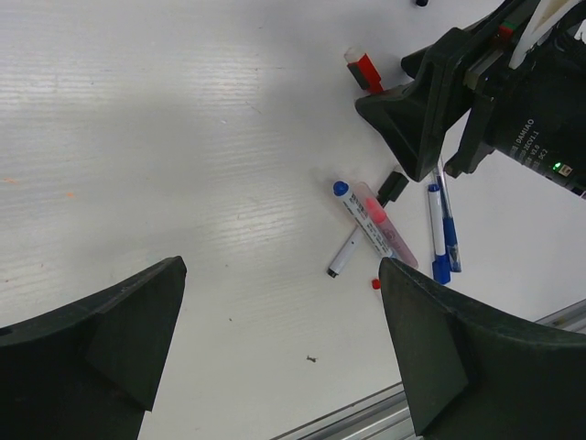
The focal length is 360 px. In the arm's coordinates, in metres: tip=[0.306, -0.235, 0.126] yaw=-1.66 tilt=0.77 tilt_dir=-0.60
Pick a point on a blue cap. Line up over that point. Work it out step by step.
Blue cap: pixel (440, 266)
Where the gripper would land: (216, 214)
Gap right in the image ≈ 0.218 m
Gap up in the image ≈ -0.073 m
Image right, in the arm's axes = (cos(yaw), sin(yaw)) = (cos(-1.66), sin(-1.66)) = (-0.089, -0.996)
Image up, in the arm's axes = (-sin(yaw), cos(yaw)) = (0.996, -0.089)
Move = gap right * image right + gap up * image up = 0.218 * (-0.089, -0.996) + (-0.073) * (0.996, -0.089) = (-0.092, -0.211) m
Goal = tip + move = (0.306, -0.235) + (-0.092, -0.211) = (0.214, -0.446) m
Length of the move = sqrt((-0.092)^2 + (-0.211)^2) = 0.230 m
Lined up before moving (within 0.02 m)? 0.230 >= 0.02, so no
